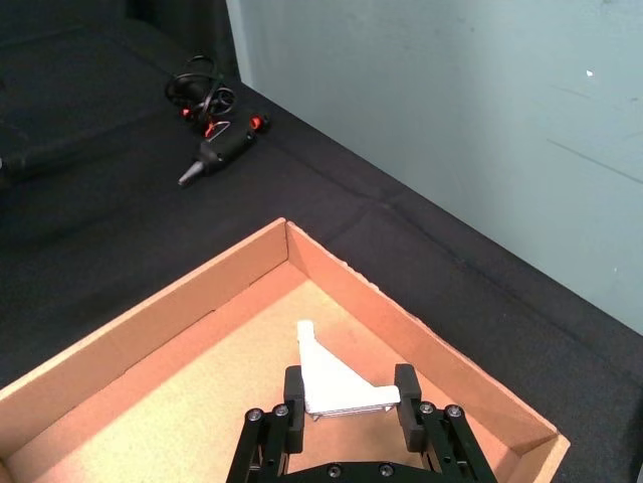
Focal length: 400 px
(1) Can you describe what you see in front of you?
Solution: My black gripper has a white piece between its fingers, above an open cardboard box. The box sits on a surface covered in black cloth, with a black corded tool with a metal tip lying behind it. A pale blue-grey panel stands on the right.
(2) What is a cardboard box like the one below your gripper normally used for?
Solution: Holding or storing things
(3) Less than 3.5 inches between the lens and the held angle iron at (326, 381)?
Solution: no
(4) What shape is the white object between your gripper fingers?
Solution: It is roughly triangular.
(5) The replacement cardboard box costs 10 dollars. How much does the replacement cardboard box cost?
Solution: 10 dollars
